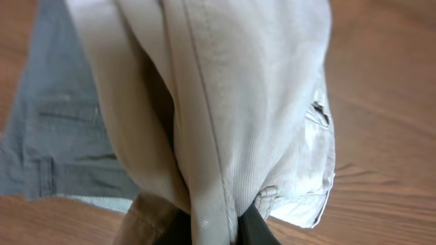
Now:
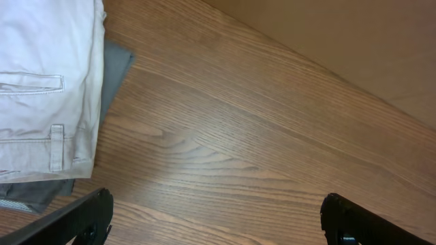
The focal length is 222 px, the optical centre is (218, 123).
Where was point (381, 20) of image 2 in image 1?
out of view
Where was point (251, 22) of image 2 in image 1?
out of view
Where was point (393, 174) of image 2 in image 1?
out of view
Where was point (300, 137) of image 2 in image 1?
out of view
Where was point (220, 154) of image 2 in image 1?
[354, 167]
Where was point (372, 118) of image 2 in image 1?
out of view
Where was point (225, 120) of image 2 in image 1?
[361, 127]
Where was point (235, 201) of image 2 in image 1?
[370, 219]
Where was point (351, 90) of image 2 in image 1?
out of view
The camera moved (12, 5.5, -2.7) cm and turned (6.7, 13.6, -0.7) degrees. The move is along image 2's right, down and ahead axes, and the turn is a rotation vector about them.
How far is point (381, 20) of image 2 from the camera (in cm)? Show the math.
Match in image 1: out of view, so can't triangulate
Estimated depth ≈ 31.4 cm
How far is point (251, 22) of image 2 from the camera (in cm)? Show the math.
Match in image 1: out of view, so can't triangulate
Estimated depth ≈ 42.0 cm
